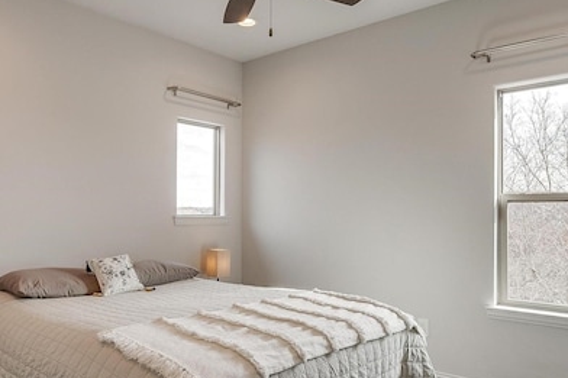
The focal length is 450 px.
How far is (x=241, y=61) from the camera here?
4.77 meters

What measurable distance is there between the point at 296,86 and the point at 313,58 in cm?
29

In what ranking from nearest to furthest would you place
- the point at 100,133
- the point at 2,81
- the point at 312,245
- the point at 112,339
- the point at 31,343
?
the point at 112,339 → the point at 31,343 → the point at 2,81 → the point at 100,133 → the point at 312,245

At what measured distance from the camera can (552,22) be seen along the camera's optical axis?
316 centimetres

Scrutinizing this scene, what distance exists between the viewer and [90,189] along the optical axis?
11.1 feet

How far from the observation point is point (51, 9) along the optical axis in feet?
10.7

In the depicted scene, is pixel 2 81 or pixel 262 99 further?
pixel 262 99

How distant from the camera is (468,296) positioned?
131 inches

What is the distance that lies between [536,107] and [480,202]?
2.36ft

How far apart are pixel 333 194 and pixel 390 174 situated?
1.77 feet

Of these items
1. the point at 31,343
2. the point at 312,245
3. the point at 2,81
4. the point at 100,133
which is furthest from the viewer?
the point at 312,245

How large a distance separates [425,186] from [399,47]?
3.72 ft

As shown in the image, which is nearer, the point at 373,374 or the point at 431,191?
the point at 373,374

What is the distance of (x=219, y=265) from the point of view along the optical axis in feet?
13.2

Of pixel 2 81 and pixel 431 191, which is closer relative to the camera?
pixel 2 81

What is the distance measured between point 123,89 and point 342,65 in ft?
6.16

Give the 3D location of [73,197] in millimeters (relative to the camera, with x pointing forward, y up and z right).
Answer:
(3269, -67, -1595)

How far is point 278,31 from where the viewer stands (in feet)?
13.2

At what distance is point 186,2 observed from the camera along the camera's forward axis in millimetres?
3433

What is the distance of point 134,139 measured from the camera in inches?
147

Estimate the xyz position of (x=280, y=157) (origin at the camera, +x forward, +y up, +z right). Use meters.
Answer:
(4.45, 0.30, -0.05)

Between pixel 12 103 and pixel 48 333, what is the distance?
1.79 meters

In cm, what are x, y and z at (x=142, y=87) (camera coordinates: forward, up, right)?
(383, 85, -121)
